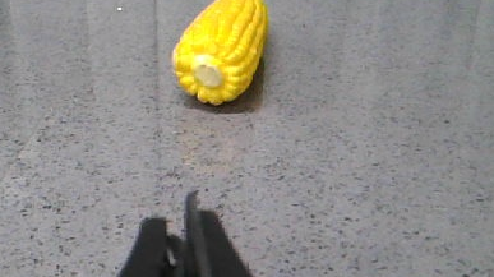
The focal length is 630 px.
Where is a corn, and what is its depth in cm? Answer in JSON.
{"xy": [222, 45], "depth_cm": 37.2}
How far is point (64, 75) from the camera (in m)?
0.441
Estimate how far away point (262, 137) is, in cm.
35.4
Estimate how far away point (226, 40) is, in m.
0.376
